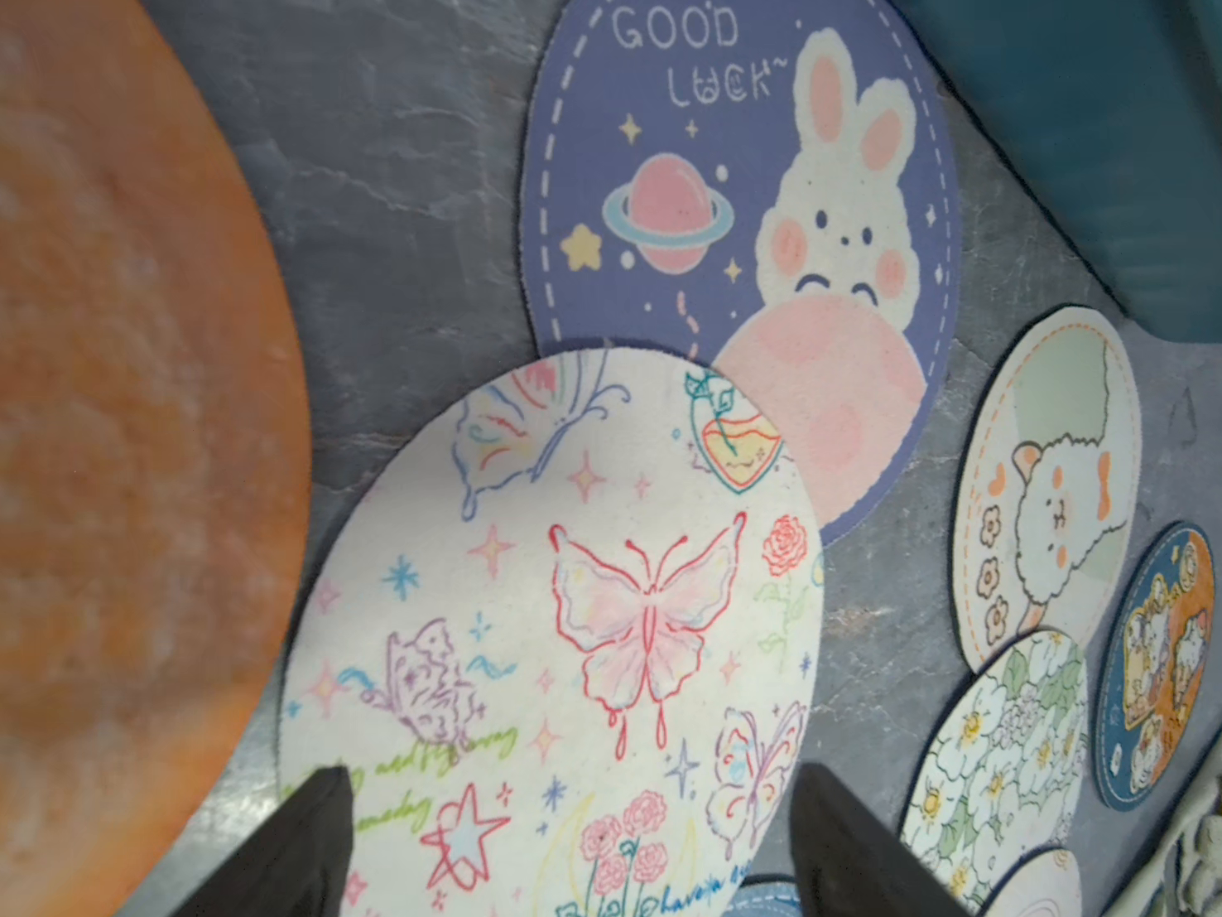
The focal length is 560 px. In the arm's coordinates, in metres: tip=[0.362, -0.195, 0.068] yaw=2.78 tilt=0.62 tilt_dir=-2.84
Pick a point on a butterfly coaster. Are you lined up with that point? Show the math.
Butterfly coaster: pixel (555, 638)
Going straight down, the gripper lands at: (456, 682)
Offset right in the picture ≈ 0.028 m
Offset up in the picture ≈ 0.006 m
Picture right, in the arm's axes = (cos(yaw), sin(yaw)) = (cos(2.78), sin(2.78)) = (-0.935, 0.354)
Picture up, in the arm's axes = (-sin(yaw), cos(yaw)) = (-0.354, -0.935)
Move = offset right × picture right + offset up × picture up = 0.028 × (-0.935, 0.354) + 0.006 × (-0.354, -0.935) = (-0.028, 0.004) m
Target = tip + move = (0.362, -0.195) + (-0.028, 0.004) = (0.334, -0.191) m
Distance to move = √((-0.028)² + 0.004²) = 0.028 m
Lined up (within 0.02 m)? 0.028 ≥ 0.02, so no
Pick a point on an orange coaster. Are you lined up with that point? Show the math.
Orange coaster: pixel (13, 509)
Going straight down, the gripper lands at: (456, 682)
Offset right in the picture ≈ -0.077 m
Offset up in the picture ≈ 0.047 m
Picture right, in the arm's axes = (cos(yaw), sin(yaw)) = (cos(2.78), sin(2.78)) = (-0.935, 0.354)
Picture up, in the arm's axes = (-sin(yaw), cos(yaw)) = (-0.354, -0.935)
Move = offset right × picture right + offset up × picture up = -0.077 × (-0.935, 0.354) + 0.047 × (-0.354, -0.935) = (0.055, -0.071) m
Target = tip + move = (0.362, -0.195) + (0.055, -0.071) = (0.417, -0.266) m
Distance to move = √(0.055² + (-0.071)²) = 0.090 m
Lined up (within 0.02 m)? 0.090 ≥ 0.02, so no
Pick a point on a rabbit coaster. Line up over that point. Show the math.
Rabbit coaster: pixel (746, 209)
Going straight down, the gripper lands at: (456, 682)
Offset right in the picture ≈ 0.087 m
Offset up in the picture ≈ 0.116 m
Picture right, in the arm's axes = (cos(yaw), sin(yaw)) = (cos(2.78), sin(2.78)) = (-0.935, 0.354)
Picture up, in the arm's axes = (-sin(yaw), cos(yaw)) = (-0.354, -0.935)
Move = offset right × picture right + offset up × picture up = 0.087 × (-0.935, 0.354) + 0.116 × (-0.354, -0.935) = (-0.122, -0.078) m
Target = tip + move = (0.362, -0.195) + (-0.122, -0.078) = (0.240, -0.273) m
Distance to move = √((-0.122)² + (-0.078)²) = 0.145 m
Lined up to begin with (within 0.02 m)? 0.145 ≥ 0.02, so no
